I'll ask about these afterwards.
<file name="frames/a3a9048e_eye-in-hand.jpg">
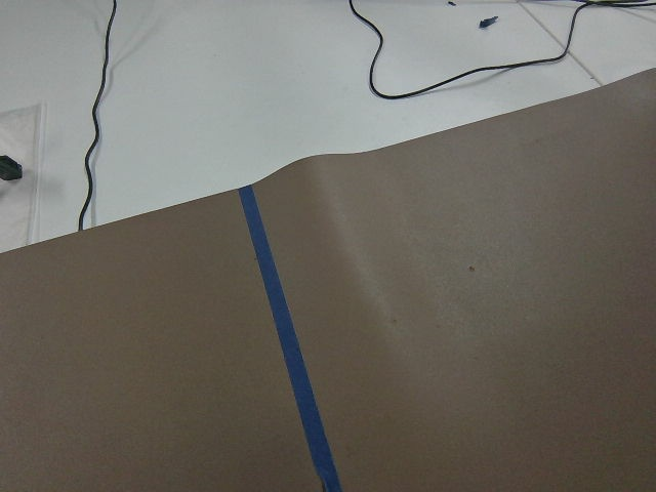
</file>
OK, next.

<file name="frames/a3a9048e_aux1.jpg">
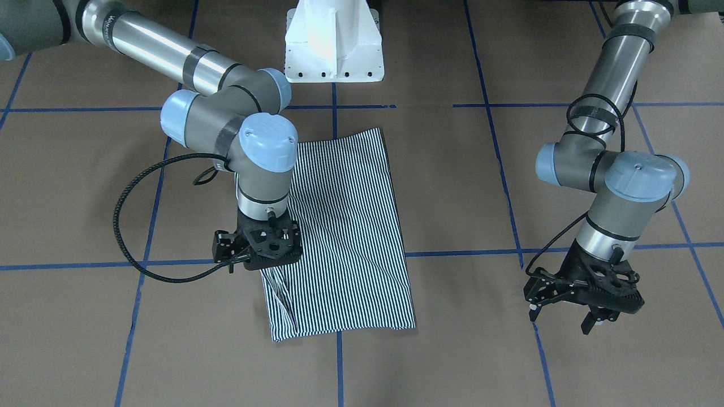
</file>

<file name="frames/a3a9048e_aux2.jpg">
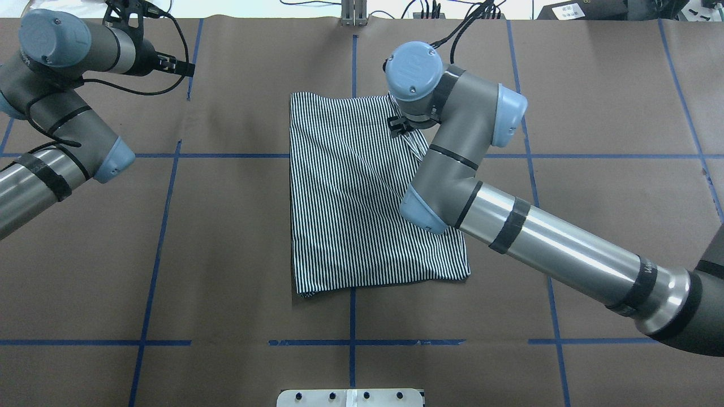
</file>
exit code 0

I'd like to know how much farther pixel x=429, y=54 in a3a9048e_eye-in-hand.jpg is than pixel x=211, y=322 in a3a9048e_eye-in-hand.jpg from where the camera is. about 0.300 m
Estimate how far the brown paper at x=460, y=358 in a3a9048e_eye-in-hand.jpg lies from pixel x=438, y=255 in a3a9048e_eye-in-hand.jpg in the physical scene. about 0.069 m
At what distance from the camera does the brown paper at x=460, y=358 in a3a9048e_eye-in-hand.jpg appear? about 0.268 m
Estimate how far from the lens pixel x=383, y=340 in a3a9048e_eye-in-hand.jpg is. about 0.276 m
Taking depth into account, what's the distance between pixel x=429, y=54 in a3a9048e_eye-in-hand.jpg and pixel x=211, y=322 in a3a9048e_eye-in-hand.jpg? about 0.458 m
